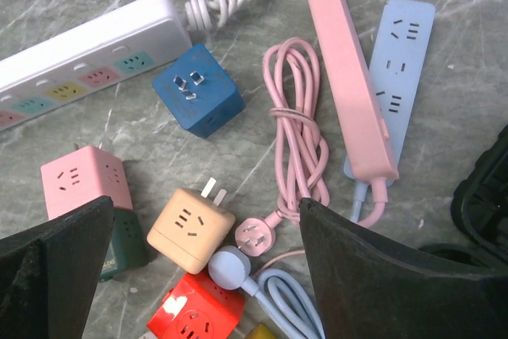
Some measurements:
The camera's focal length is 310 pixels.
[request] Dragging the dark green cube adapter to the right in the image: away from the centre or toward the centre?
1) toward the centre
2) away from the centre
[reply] 1)
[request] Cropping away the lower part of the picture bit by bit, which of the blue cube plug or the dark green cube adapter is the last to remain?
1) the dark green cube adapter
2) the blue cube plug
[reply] 2)
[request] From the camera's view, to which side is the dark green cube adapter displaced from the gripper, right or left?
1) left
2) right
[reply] 1)
